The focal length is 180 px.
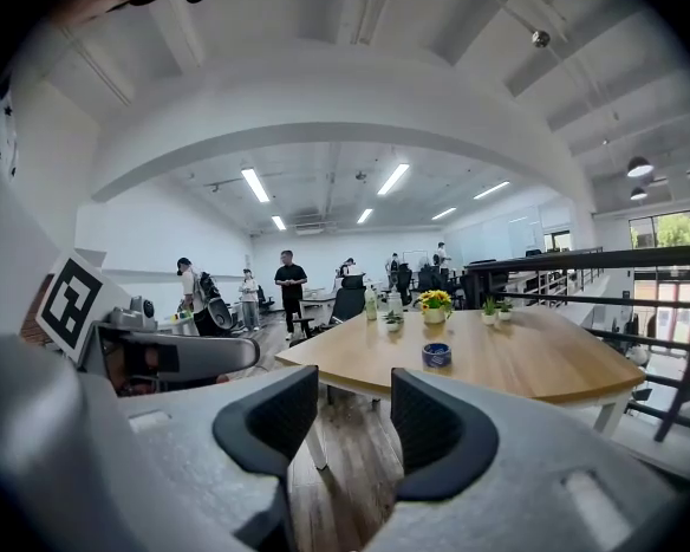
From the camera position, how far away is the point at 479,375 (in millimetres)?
358

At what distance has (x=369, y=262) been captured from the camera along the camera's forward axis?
231.95 inches

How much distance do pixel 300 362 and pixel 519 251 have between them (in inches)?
229.53

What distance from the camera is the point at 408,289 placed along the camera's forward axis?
10.932 ft

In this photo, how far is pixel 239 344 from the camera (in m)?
0.126

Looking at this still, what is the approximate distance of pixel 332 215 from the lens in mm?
5994

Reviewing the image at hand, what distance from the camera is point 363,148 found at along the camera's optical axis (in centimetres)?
309.3

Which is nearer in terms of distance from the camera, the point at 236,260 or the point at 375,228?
the point at 236,260

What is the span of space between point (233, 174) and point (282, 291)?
2454 mm

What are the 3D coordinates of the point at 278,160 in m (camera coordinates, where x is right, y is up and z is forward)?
(-1.270, 2.187, 2.966)

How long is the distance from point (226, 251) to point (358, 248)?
4.021 metres

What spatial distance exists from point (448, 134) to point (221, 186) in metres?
4.104

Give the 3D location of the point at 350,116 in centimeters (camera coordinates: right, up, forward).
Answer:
(2.7, 118.9, 108.3)

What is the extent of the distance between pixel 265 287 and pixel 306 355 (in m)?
5.898

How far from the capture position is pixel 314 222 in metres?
5.978

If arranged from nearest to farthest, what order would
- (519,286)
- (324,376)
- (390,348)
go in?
(324,376) → (390,348) → (519,286)

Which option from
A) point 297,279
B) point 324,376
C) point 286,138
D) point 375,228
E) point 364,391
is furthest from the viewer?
point 375,228

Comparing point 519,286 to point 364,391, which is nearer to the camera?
point 364,391

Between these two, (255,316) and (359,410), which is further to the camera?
(255,316)

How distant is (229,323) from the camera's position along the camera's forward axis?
2229 millimetres

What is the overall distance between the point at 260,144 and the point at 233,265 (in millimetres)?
4445

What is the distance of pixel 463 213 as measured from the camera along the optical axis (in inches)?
197.73

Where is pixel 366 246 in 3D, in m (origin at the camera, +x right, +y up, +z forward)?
(0.734, 1.004, 5.966)
